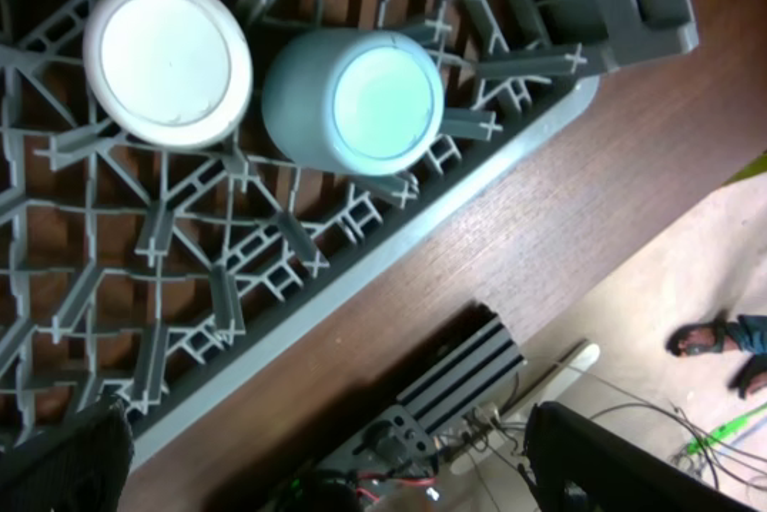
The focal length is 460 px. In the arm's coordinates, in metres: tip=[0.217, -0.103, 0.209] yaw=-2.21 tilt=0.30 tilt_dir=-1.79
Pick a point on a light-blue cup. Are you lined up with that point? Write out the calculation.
Light-blue cup: pixel (354, 90)
Spot straight below the gripper: (241, 214)
Error right in the picture ≈ 0.039 m
Error up in the picture ≈ 0.068 m
Picture right, in the arm's axes = (cos(yaw), sin(yaw)) = (cos(-2.21), sin(-2.21)) = (-0.597, -0.803)
Picture up, in the arm's axes = (-sin(yaw), cos(yaw)) = (0.803, -0.597)
Move = error right × picture right + error up × picture up = 0.039 × (-0.597, -0.803) + 0.068 × (0.803, -0.597) = (0.031, -0.072) m
Target = tip + move = (0.217, -0.103) + (0.031, -0.072) = (0.248, -0.175) m
Length of the move = √(0.031² + (-0.072)²) = 0.078 m
Lined up (within 0.02 m)? 0.078 ≥ 0.02, so no
